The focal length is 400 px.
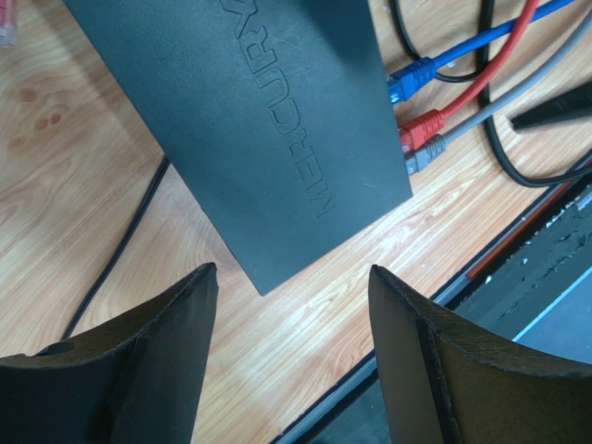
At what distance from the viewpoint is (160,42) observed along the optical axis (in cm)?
13.2

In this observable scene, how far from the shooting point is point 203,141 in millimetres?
154

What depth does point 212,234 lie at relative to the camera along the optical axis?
0.207m

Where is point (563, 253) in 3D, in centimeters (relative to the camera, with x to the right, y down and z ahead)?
(25.6, 3.0, 38.0)

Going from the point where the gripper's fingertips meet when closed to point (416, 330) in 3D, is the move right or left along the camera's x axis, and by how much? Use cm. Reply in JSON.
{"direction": "right", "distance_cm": 2.8}

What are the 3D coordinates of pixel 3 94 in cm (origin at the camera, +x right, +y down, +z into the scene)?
(-10.5, -4.6, 14.2)

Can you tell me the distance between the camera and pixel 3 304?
176 millimetres

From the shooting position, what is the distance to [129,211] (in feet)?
0.597

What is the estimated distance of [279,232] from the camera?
192 millimetres

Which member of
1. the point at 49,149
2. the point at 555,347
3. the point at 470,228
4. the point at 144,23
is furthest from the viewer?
the point at 555,347

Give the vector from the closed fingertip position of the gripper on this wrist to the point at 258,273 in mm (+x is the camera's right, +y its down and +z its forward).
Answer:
(-17, 5, 49)

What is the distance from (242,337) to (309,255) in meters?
0.081

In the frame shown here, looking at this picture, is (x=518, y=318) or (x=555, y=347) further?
(x=555, y=347)

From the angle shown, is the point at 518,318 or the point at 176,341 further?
the point at 518,318

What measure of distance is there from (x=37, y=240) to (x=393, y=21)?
193 millimetres

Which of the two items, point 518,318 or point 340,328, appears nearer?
point 340,328

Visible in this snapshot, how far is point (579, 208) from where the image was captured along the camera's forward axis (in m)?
0.357

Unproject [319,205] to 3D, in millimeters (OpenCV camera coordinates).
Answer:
(11, -8, 195)

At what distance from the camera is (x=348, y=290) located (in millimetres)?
274

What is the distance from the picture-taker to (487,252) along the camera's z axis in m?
0.331

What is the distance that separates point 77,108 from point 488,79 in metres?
0.200

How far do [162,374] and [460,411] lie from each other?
6.0cm

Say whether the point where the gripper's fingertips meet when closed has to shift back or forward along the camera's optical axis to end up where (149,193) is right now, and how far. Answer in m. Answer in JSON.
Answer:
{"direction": "forward", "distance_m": 0.032}

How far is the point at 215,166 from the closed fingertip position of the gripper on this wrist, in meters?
0.054

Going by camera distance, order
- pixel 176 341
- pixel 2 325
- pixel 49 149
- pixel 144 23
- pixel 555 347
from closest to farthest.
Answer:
pixel 176 341 → pixel 144 23 → pixel 49 149 → pixel 2 325 → pixel 555 347

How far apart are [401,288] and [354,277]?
15.6 centimetres

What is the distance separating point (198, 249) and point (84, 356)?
5.63 inches
